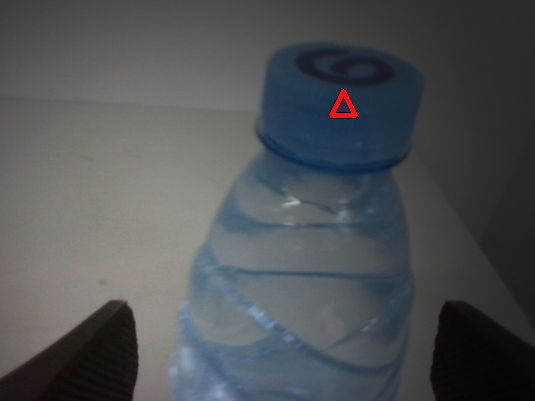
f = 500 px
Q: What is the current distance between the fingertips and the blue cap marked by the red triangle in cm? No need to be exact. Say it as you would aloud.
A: thirty-six centimetres
